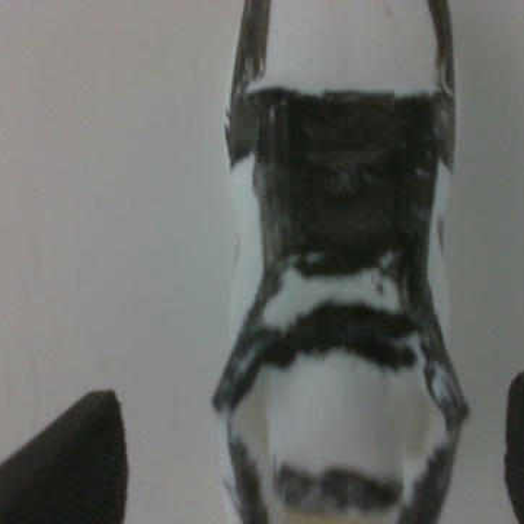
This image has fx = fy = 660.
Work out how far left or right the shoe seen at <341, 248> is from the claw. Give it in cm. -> 0.4 right
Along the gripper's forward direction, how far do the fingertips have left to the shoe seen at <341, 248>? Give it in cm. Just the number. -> 2.1
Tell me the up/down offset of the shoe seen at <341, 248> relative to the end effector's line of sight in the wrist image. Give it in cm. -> 2.8 up
